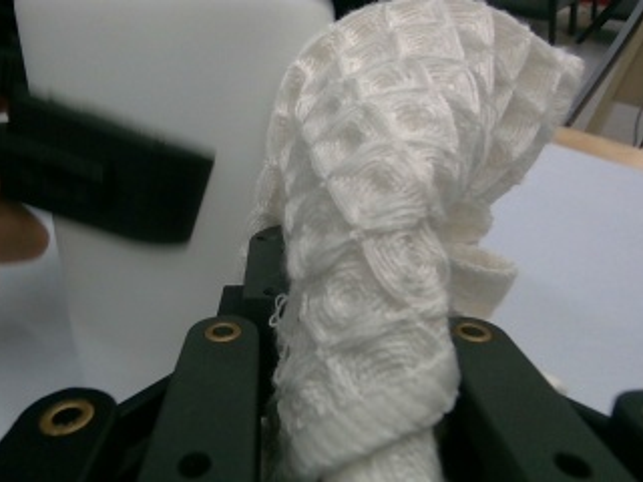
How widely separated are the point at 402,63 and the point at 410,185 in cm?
2.6

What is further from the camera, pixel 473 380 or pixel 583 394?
pixel 583 394

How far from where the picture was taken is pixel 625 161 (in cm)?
40.5

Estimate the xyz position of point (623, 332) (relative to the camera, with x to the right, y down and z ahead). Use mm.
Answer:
(151, 46, 230)

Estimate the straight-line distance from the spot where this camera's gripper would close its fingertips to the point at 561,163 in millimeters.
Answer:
317

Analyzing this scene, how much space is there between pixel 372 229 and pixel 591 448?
0.037 meters

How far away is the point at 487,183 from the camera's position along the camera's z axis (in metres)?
0.093

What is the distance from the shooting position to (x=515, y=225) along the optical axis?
0.957 feet

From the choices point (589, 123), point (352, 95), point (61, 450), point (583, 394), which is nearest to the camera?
point (61, 450)

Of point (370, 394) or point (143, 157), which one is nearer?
point (370, 394)

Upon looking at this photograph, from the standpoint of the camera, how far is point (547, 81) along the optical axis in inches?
3.56

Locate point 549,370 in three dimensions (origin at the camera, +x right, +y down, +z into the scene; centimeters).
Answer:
(10.4, 6.0, 20.9)

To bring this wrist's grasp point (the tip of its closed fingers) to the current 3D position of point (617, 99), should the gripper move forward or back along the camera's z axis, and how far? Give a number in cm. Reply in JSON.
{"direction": "forward", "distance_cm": 129.6}

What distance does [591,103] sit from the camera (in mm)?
1517

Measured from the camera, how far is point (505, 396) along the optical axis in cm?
6.4

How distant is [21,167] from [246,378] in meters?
0.059

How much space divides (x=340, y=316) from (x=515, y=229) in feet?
0.840

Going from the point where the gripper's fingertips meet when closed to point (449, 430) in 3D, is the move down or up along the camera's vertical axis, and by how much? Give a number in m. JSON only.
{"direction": "down", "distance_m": 0.023}

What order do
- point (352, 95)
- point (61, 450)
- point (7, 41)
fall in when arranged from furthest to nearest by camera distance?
point (7, 41), point (352, 95), point (61, 450)

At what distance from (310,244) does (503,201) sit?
10.84 inches

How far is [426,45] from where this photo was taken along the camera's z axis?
0.258ft

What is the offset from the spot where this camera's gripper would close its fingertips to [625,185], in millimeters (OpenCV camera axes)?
(224, -47, 227)

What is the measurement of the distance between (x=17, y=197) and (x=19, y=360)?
0.483ft

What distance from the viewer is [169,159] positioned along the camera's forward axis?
3.46 inches

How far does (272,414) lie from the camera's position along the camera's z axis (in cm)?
7.1

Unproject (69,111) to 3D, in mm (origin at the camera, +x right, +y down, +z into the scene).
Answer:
(-49, -25, 80)

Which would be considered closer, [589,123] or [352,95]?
[352,95]
